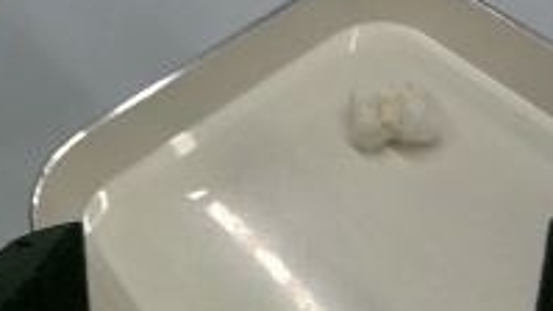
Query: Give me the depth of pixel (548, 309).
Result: About 9.2 centimeters.
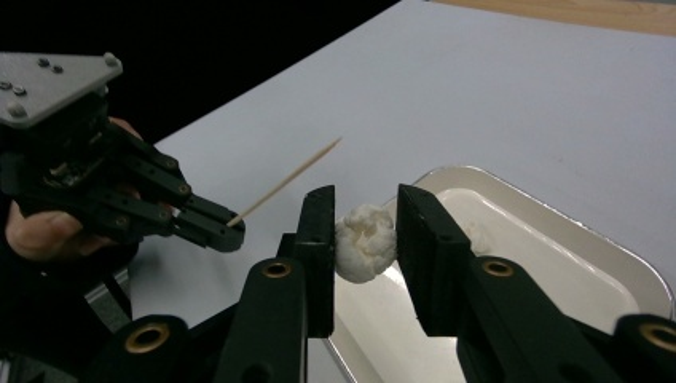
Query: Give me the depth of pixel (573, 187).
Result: About 22.9 centimeters.
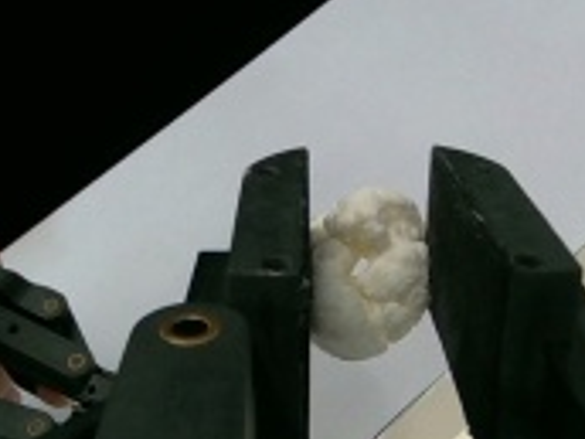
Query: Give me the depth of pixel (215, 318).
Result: About 7.3 centimeters.
